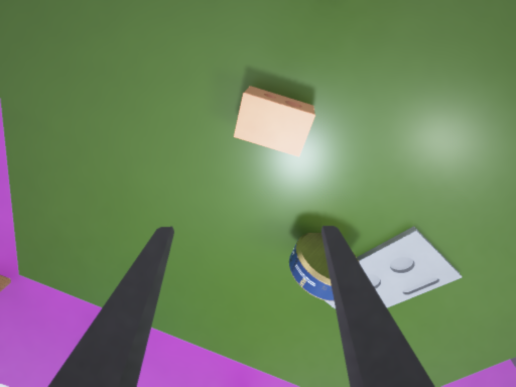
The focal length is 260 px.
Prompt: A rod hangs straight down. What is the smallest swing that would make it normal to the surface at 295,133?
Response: 0 deg

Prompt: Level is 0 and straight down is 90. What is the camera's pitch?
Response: 57 deg

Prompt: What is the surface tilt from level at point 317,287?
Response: 16 deg

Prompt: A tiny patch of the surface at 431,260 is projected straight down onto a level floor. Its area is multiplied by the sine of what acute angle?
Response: 90 deg

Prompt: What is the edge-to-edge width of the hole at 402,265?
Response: 3 cm

